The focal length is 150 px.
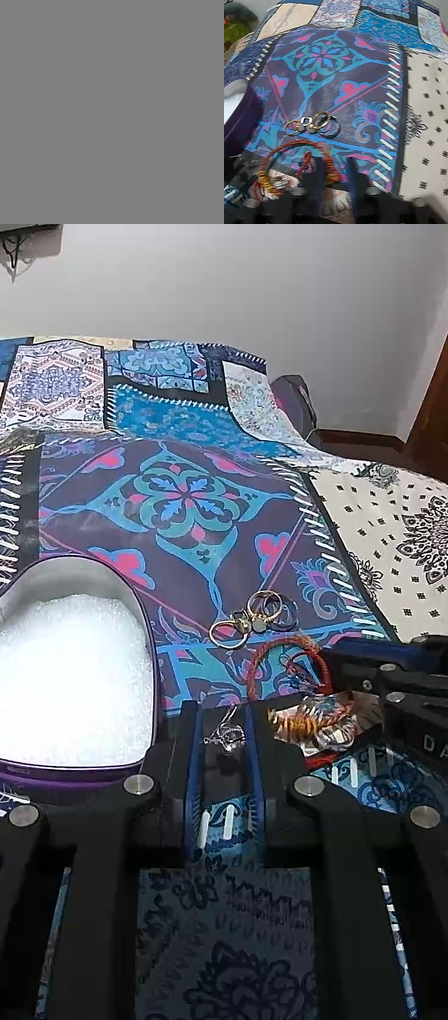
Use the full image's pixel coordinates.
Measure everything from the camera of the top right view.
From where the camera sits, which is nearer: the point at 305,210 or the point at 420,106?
the point at 305,210

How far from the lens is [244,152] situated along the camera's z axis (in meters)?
0.130

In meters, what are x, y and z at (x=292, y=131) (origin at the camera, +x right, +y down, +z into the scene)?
(-0.043, 0.019, 0.145)

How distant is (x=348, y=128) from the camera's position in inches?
5.60

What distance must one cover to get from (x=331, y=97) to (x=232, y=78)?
0.188m

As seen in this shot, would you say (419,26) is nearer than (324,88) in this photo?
No

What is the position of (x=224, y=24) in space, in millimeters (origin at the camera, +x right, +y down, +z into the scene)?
(-1095, -916, 1011)

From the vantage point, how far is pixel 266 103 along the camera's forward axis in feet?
0.554

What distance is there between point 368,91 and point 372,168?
0.080 m

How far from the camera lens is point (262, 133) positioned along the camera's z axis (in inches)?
5.65

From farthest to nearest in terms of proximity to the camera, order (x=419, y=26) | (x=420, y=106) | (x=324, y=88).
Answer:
(x=419, y=26) > (x=324, y=88) > (x=420, y=106)

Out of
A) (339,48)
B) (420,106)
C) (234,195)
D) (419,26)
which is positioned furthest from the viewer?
(419,26)

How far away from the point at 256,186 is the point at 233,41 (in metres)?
1.685

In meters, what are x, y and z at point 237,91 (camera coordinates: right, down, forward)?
(-0.120, -0.028, 0.157)

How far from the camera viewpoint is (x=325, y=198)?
0.326 ft

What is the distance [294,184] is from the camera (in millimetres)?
109

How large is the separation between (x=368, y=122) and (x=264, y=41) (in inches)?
9.63

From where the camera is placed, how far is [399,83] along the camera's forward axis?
0.155 metres

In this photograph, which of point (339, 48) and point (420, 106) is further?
point (339, 48)

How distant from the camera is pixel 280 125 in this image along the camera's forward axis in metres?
0.149

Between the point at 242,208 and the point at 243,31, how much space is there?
1852 mm

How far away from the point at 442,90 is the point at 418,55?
2.24 inches

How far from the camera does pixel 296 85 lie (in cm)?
17.3
